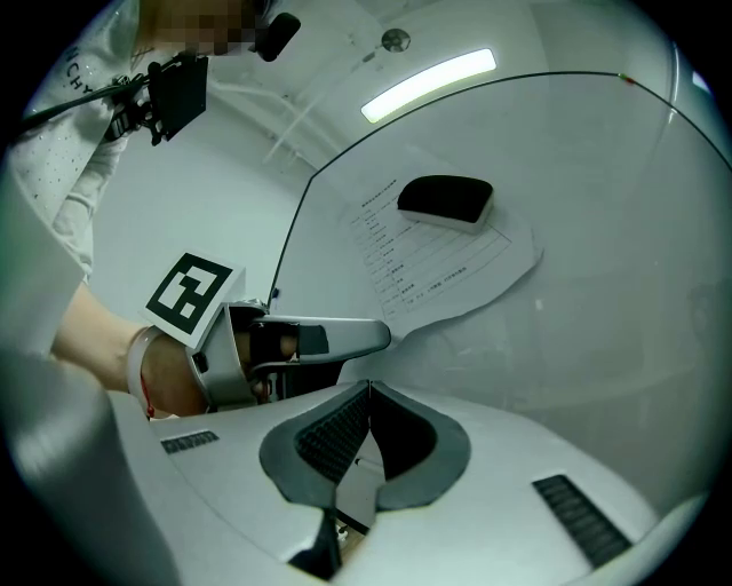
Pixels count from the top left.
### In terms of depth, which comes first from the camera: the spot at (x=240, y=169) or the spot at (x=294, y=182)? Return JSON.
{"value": "spot at (x=240, y=169)"}

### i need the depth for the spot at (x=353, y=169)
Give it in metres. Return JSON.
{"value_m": 0.40}

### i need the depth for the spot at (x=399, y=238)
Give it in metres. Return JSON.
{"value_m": 0.23}

